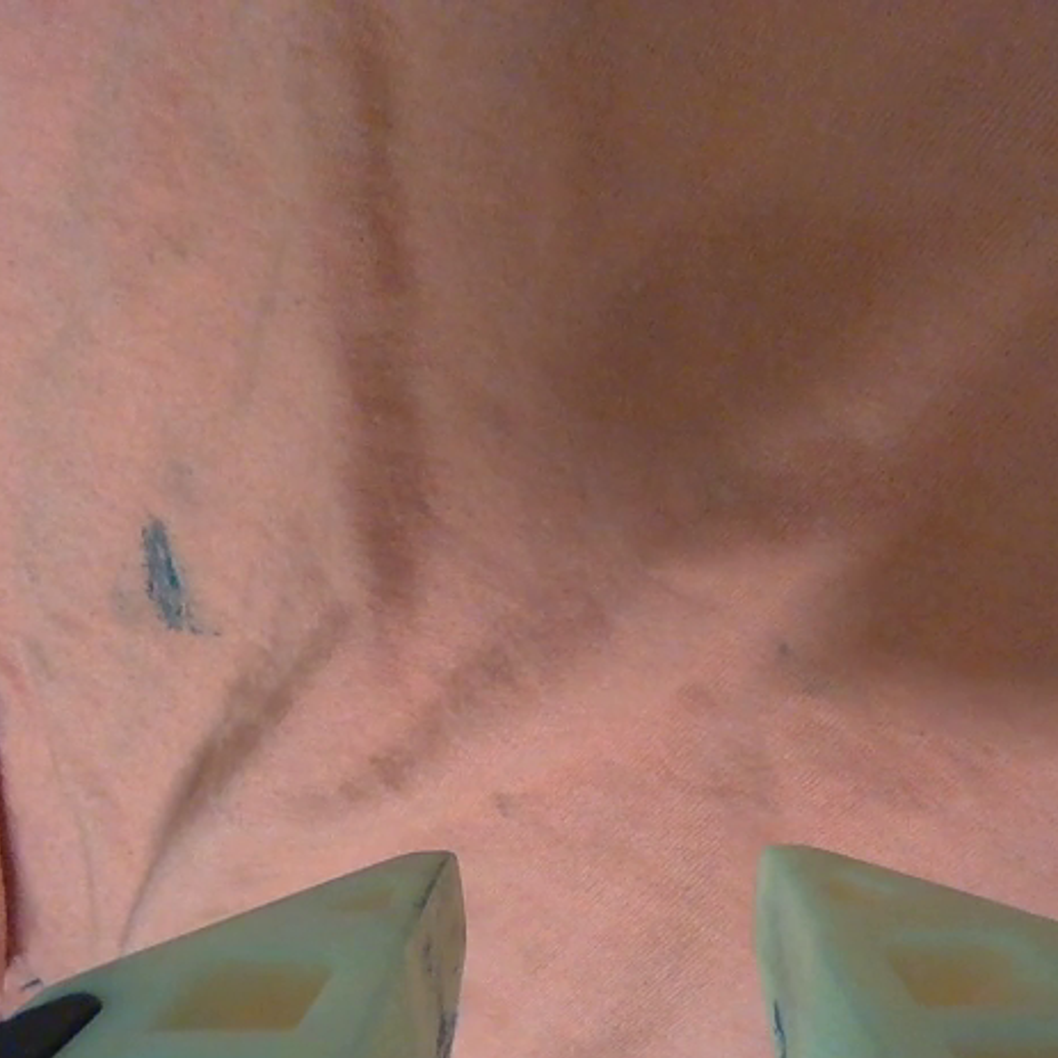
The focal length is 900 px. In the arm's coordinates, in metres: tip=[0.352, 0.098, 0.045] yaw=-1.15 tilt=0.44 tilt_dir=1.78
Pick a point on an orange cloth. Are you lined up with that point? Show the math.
Orange cloth: at (604, 446)
Spot straight below the gripper: (708, 734)
Offset right in the picture ~ -0.015 m
Offset up in the picture ~ 0.038 m
Picture right, in the arm's axes = (cos(yaw), sin(yaw)) = (cos(-1.15), sin(-1.15)) = (0.408, -0.913)
Picture up, in the arm's axes = (-sin(yaw), cos(yaw)) = (0.913, 0.408)
Move = offset right * picture right + offset up * picture up = -0.015 * (0.408, -0.913) + 0.038 * (0.913, 0.408) = (0.029, 0.029) m
Goal = tip + move = (0.352, 0.098) + (0.029, 0.029) = (0.381, 0.127) m
Distance to move = sqrt(0.029**2 + 0.029**2) = 0.041 m
Lined up (within 0.02 m)? 0.041 >= 0.02, so no
